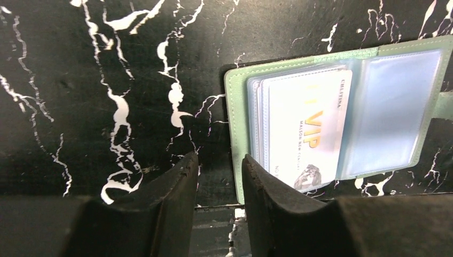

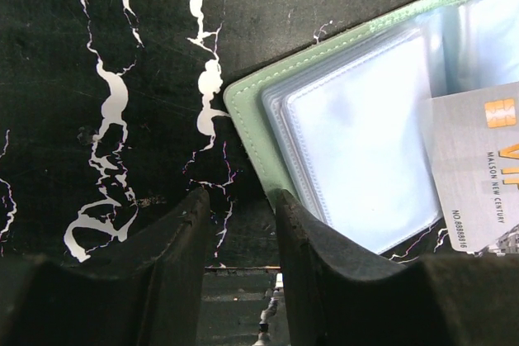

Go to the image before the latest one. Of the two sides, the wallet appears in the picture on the right.
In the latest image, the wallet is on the right.
